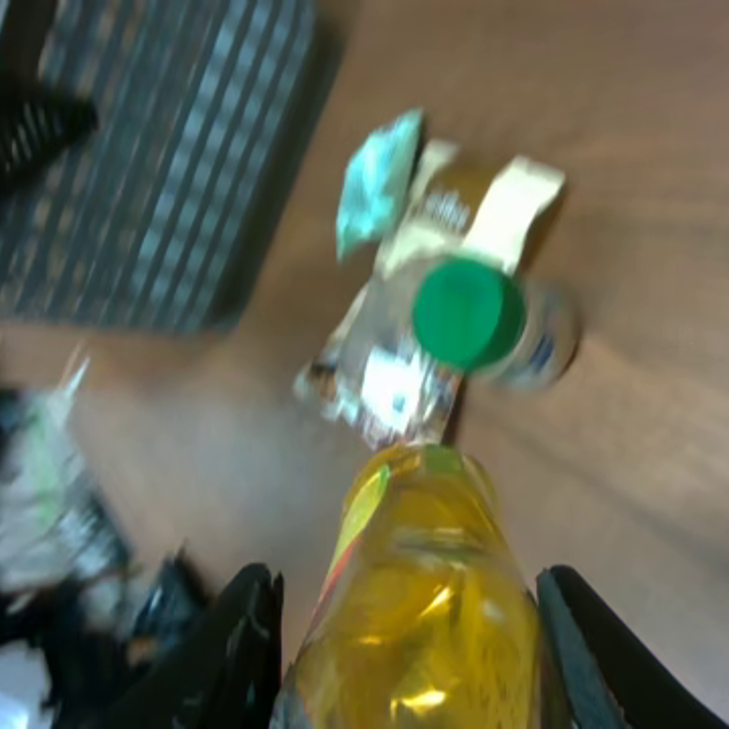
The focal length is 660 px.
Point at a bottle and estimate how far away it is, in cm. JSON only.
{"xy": [495, 322], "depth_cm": 34.6}
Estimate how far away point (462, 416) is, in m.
0.458
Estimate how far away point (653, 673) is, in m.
0.063
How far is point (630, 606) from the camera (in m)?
0.355
